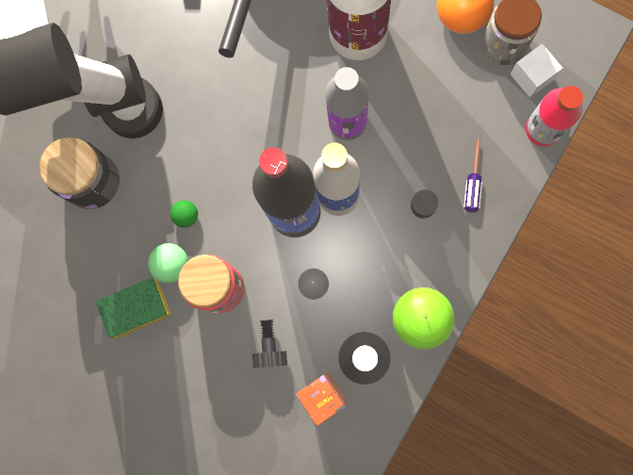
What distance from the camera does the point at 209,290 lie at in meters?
0.98

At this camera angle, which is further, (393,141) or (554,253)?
(554,253)

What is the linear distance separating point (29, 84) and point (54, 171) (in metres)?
0.37

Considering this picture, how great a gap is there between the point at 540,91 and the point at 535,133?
8.3 centimetres

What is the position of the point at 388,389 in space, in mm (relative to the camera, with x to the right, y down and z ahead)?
(101, 214, 1069)

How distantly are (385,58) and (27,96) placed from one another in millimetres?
597

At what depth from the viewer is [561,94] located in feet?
3.20

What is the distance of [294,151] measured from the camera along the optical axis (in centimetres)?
112.7

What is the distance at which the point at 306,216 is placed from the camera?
0.99 meters

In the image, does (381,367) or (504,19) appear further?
(504,19)

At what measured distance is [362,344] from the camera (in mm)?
923

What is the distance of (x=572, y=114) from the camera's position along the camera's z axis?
99.6cm

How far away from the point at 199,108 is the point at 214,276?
295 millimetres

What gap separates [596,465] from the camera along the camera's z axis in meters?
1.85

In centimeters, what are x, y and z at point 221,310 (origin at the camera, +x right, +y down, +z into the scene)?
(-13.0, 10.0, 104.6)

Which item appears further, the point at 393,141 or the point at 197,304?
the point at 393,141

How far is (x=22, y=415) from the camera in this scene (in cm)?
108.9

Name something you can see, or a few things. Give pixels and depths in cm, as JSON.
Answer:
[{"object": "bottle", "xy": [336, 180], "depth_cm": 93.9}, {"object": "ball", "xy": [184, 214], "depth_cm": 108.1}, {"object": "jar", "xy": [79, 172], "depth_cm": 103.2}]
